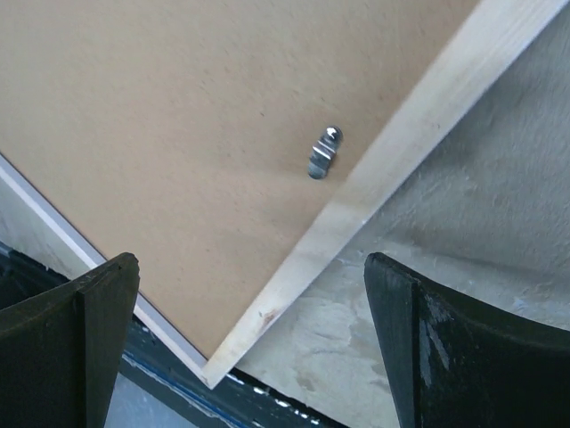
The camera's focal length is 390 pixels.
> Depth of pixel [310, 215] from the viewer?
around 7.0 inches
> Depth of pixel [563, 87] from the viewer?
around 4.3 inches
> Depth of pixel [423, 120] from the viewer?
around 5.1 inches
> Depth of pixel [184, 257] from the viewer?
around 9.9 inches
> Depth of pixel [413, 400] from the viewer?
around 4.3 inches
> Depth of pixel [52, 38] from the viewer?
around 8.7 inches
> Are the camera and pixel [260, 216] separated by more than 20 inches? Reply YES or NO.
NO
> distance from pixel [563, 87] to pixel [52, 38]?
around 9.9 inches
